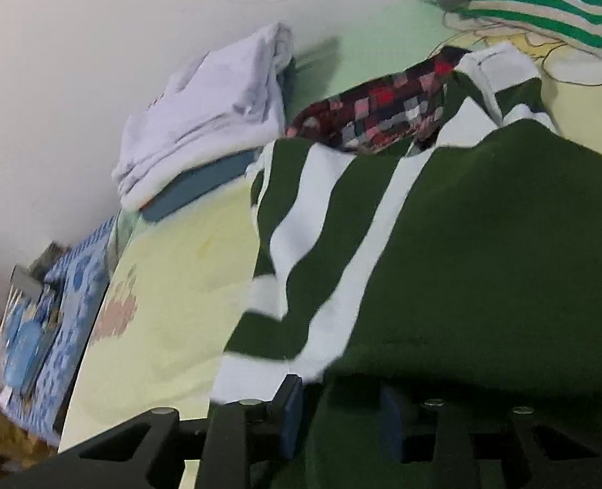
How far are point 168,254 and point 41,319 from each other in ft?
1.716

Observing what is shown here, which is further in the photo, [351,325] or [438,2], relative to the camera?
[438,2]

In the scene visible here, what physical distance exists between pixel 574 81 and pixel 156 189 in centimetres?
41.3

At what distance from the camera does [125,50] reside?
0.544 metres

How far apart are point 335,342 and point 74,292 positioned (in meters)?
0.658

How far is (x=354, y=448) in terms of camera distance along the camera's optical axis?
0.132m

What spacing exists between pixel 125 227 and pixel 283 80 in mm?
426

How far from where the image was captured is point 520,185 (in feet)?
0.512

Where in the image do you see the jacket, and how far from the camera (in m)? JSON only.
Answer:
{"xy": [558, 259], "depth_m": 0.133}

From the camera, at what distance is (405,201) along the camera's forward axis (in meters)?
0.199

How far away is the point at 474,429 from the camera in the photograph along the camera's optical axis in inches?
3.08

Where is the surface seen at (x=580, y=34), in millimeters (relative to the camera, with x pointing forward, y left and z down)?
(206, -189, -157)

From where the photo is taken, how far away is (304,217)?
245 mm

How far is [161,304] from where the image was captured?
0.370 meters

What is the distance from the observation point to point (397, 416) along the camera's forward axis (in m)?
0.096

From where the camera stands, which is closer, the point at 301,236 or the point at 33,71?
the point at 301,236

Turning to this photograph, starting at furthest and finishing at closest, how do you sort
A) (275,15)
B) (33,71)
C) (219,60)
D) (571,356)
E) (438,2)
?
1. (33,71)
2. (275,15)
3. (219,60)
4. (438,2)
5. (571,356)

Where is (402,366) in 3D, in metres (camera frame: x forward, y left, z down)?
(0.130, -0.035, 0.042)
